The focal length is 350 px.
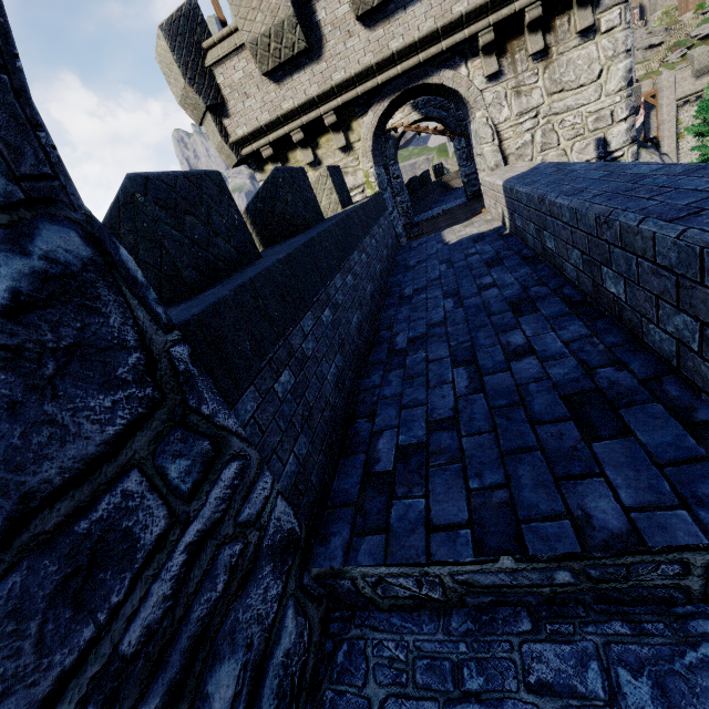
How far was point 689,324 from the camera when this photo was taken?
2.20 m

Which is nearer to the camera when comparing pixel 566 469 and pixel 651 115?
pixel 566 469

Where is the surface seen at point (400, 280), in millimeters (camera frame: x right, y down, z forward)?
(975, -1562, 7516)

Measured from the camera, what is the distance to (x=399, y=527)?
2285mm

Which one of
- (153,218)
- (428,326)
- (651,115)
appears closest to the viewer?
(153,218)

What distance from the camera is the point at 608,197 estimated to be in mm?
3234

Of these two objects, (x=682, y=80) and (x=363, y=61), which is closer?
(x=363, y=61)

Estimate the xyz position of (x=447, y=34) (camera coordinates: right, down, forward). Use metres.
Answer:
(2.13, -7.35, 8.15)

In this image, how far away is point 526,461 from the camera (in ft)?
7.71

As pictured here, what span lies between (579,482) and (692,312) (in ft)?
4.03

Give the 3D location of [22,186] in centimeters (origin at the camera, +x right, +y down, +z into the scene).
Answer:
(-120, -61, 128)

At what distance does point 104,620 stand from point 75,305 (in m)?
1.11

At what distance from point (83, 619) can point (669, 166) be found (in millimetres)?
5164

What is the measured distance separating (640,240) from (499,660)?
2.80 meters

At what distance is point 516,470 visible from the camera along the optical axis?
2324 mm

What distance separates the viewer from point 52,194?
54.3 inches

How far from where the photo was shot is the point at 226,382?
2.08m

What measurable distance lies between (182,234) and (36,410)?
7.28 ft

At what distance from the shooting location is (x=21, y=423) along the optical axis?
43.6 inches

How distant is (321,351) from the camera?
3.46 m

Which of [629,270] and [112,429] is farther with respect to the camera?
[629,270]

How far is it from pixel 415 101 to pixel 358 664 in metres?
19.0

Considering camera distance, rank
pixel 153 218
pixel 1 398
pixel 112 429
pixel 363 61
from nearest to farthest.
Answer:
1. pixel 1 398
2. pixel 112 429
3. pixel 153 218
4. pixel 363 61
